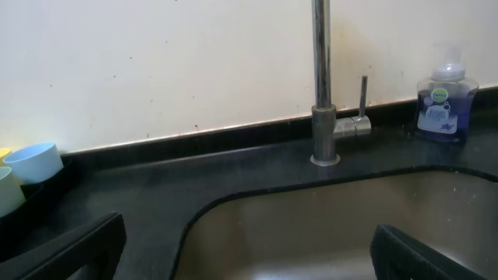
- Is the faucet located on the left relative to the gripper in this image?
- No.
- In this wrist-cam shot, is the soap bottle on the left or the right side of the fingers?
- Right for the soap bottle.
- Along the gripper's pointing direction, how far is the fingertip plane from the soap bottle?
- Roughly 32.3 cm ahead of the tips.
